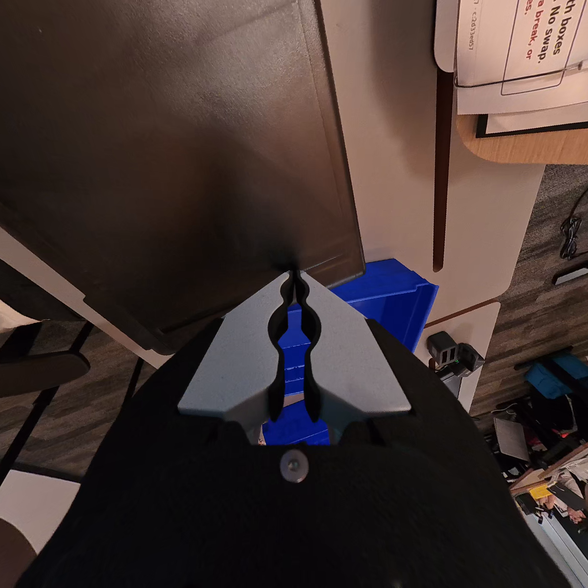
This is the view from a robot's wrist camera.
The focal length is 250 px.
Question: What is the distance between the camera and the spot at pixel (122, 391)? Reply in plain English.
Answer: In this image, the depth of the spot at pixel (122, 391) is roughly 165.2 cm.

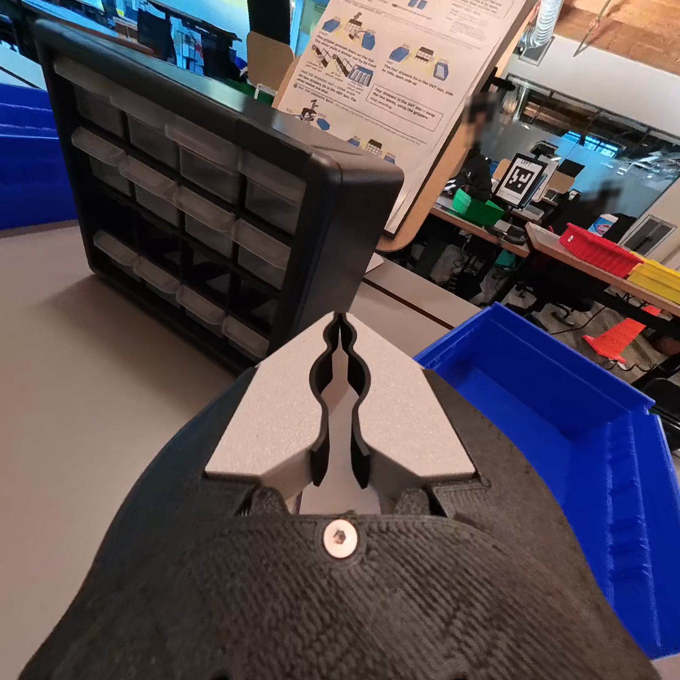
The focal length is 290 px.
Question: What is the distance between the camera and the spot at pixel (332, 319)? Reply in plain English.
Answer: In this image, the depth of the spot at pixel (332, 319) is roughly 12.3 cm.

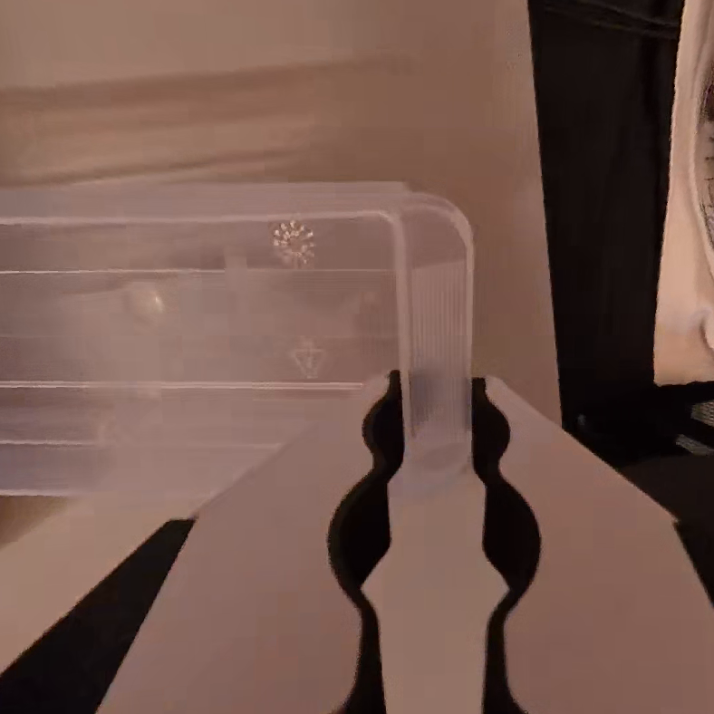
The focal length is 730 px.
Question: What is the distance between the camera and the spot at pixel (235, 437)? Reply in plain English.
Answer: In this image, the depth of the spot at pixel (235, 437) is roughly 16.6 cm.

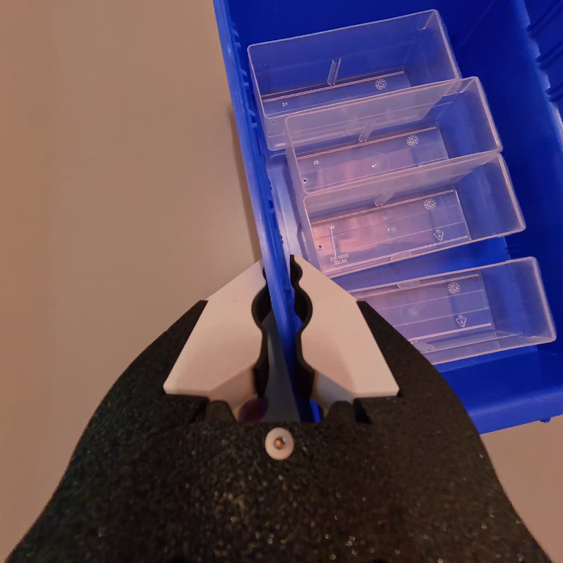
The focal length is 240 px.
Question: What is the distance between the camera and the spot at pixel (456, 555)? Reply in plain English.
Answer: In this image, the depth of the spot at pixel (456, 555) is roughly 3.7 cm.

